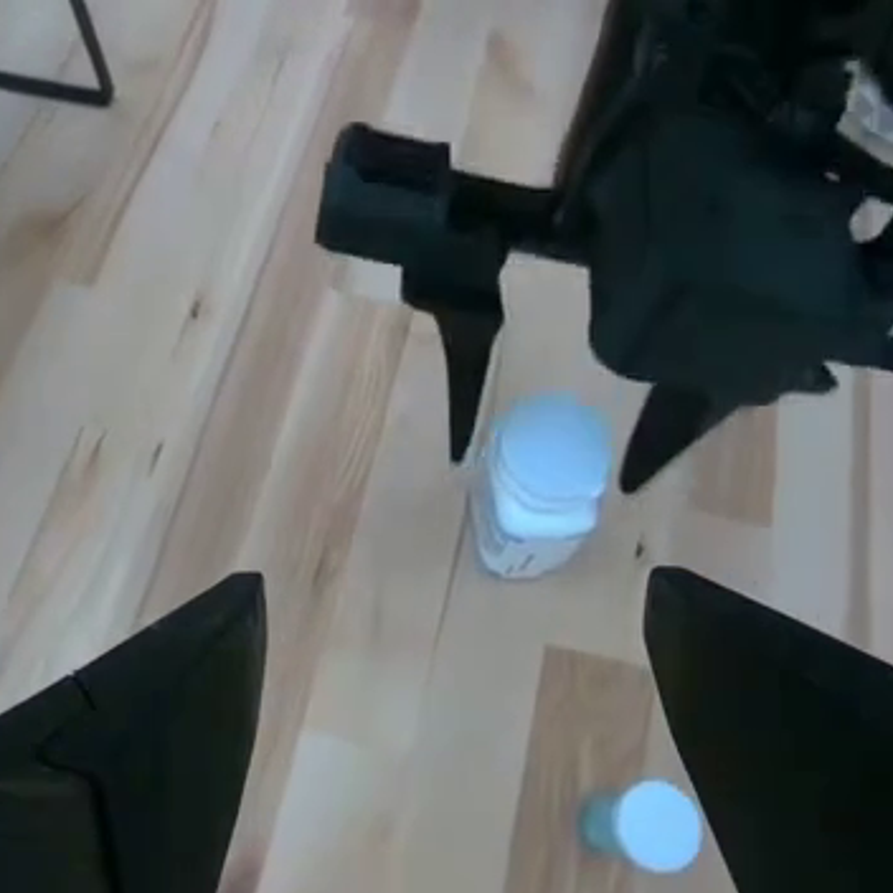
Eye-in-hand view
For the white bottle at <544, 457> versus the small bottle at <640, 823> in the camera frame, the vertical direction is up.
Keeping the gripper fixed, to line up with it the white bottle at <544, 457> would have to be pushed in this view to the left.
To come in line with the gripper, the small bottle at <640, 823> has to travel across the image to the left.
